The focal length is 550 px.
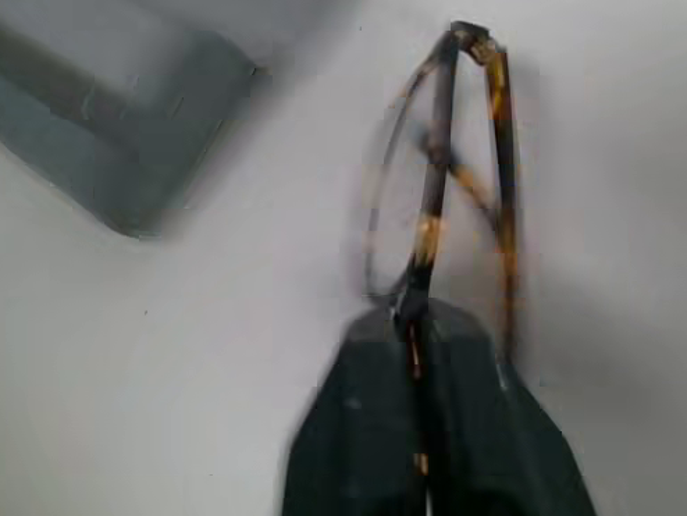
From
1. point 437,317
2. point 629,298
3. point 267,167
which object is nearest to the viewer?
point 437,317

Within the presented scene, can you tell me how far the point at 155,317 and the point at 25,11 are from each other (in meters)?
0.133

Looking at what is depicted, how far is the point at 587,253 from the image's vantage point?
113 millimetres

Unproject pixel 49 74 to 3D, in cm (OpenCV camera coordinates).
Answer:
(-9.8, -6.1, 18.5)

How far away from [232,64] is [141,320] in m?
0.078

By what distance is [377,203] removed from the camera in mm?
132

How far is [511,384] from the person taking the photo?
68mm

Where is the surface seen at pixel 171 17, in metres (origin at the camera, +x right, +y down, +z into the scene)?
(-0.055, -0.077, 0.178)

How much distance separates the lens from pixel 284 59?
0.158m

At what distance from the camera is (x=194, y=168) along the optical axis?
0.513 ft

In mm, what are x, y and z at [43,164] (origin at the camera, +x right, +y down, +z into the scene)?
(-91, -28, 169)

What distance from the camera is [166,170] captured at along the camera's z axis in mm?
158

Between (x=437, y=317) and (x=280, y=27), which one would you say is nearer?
(x=437, y=317)

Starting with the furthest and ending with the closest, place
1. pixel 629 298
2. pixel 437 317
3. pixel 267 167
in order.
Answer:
pixel 267 167, pixel 629 298, pixel 437 317

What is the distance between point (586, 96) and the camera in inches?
4.88

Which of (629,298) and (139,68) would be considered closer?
(629,298)

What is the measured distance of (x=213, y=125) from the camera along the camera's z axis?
15.9 centimetres

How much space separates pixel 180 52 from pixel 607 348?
5.76 inches

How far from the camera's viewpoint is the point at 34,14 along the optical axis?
197mm

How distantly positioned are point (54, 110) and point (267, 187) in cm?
8.4

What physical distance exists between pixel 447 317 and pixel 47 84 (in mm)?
166

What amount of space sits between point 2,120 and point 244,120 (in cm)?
9.1

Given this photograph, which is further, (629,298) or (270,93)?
(270,93)
